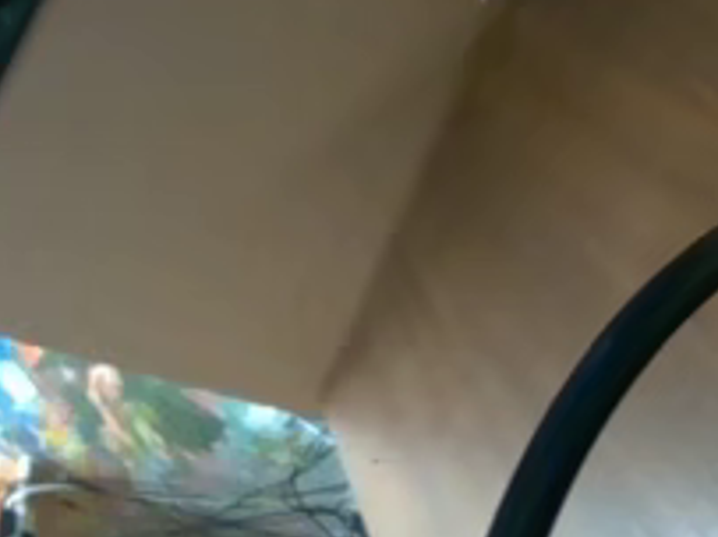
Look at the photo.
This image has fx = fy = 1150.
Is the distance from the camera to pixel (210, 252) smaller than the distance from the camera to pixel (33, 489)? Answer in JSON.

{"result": true}

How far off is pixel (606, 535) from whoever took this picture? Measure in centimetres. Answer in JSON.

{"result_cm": 56.5}

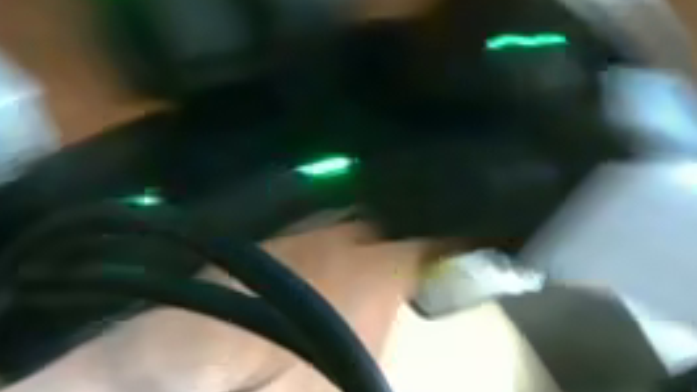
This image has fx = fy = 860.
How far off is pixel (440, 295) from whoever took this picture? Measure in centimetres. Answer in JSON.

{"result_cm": 245.6}

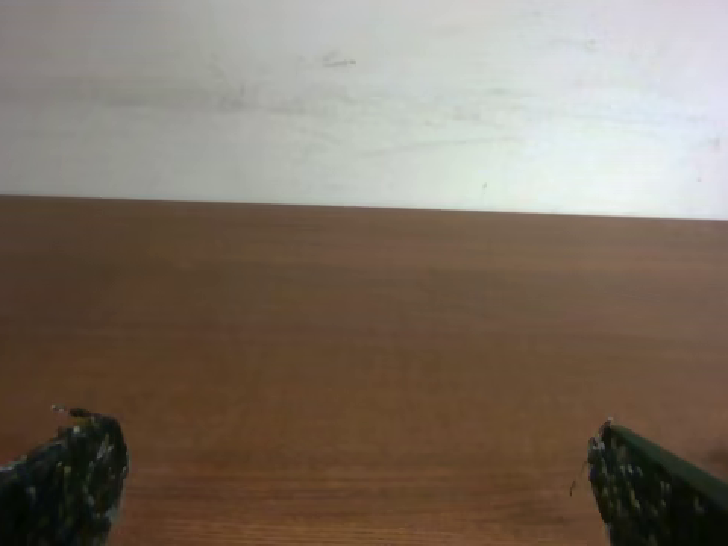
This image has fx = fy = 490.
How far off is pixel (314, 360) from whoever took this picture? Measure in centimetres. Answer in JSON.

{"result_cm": 37.0}

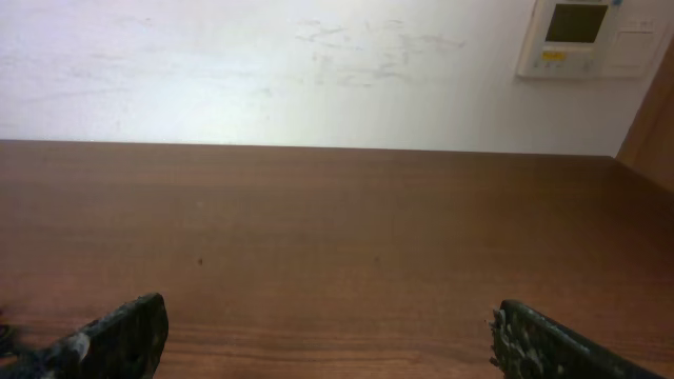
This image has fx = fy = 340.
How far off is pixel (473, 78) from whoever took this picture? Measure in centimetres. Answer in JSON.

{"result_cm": 57.2}

